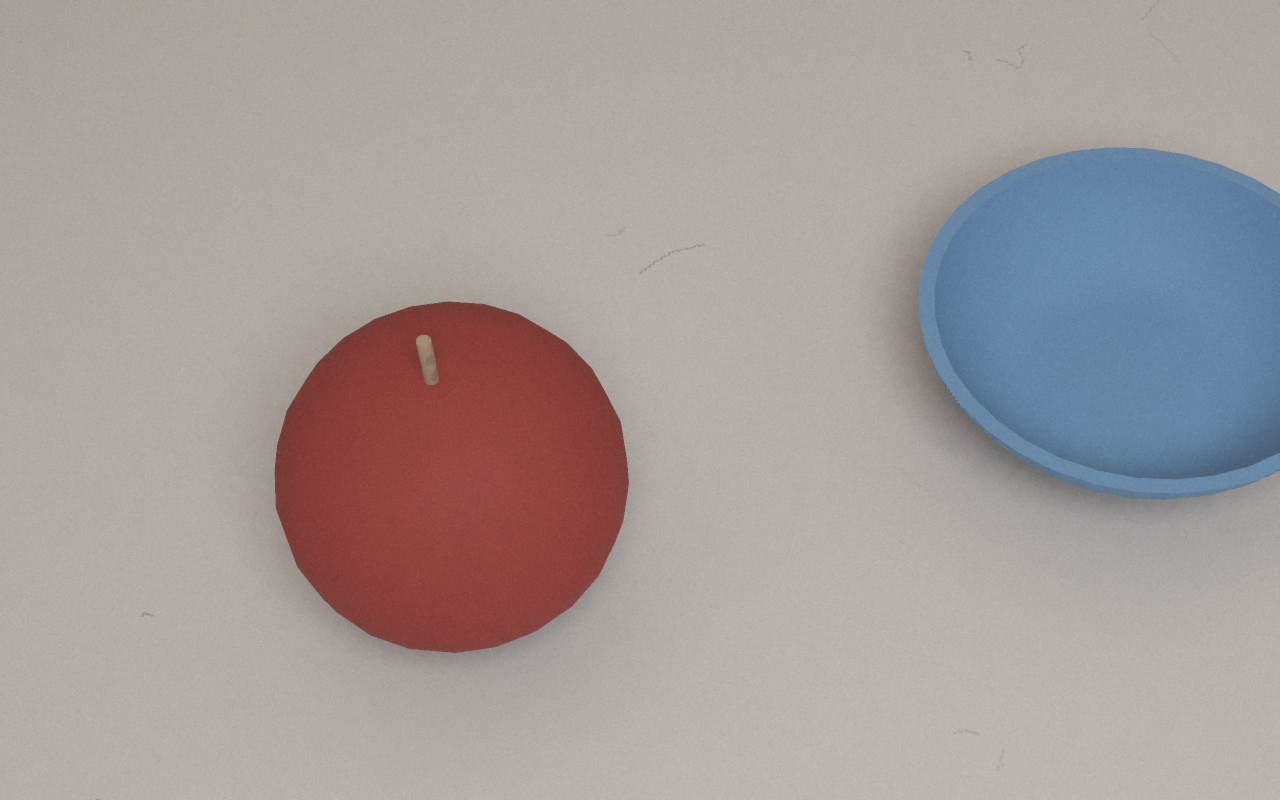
Query: i need the depth for the spot at pixel x=1065, y=176
Use meters.
Result: about 0.396 meters
Query: Tell me how far into the scene the bowl seen at x=1115, y=320 sits, measured from the camera. Use meters.
Result: about 0.394 meters
Query: Let me know the depth of the spot at pixel x=1031, y=334. Use meters.
Result: about 0.393 meters
